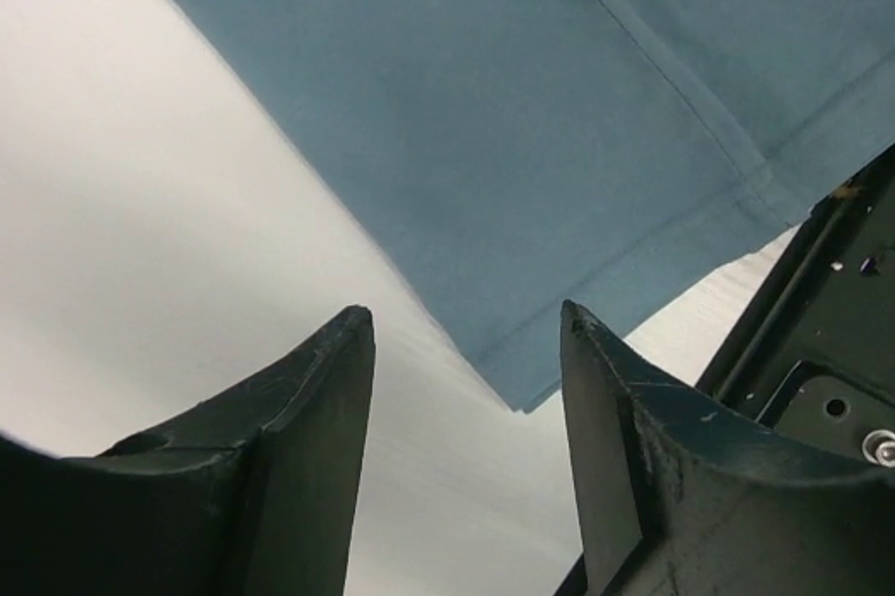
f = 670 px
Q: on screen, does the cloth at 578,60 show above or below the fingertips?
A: Above.
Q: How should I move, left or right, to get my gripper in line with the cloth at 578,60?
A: Right.
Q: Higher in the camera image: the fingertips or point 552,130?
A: Point 552,130.
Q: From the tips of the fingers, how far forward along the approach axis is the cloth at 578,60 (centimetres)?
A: Roughly 11.4 cm.
